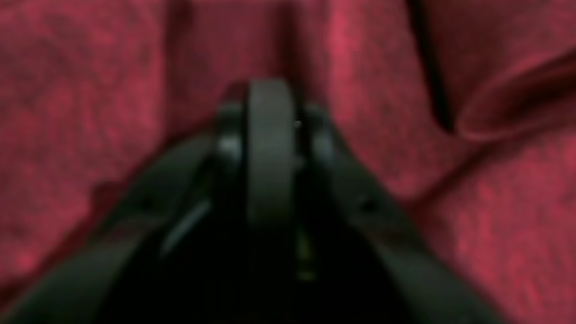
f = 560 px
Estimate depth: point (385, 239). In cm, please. 8.2
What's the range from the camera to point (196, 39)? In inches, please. 4.9
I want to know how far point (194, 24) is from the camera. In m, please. 0.124
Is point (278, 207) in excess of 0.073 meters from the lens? yes
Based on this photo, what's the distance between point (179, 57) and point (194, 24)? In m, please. 0.008
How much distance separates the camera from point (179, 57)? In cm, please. 12.4
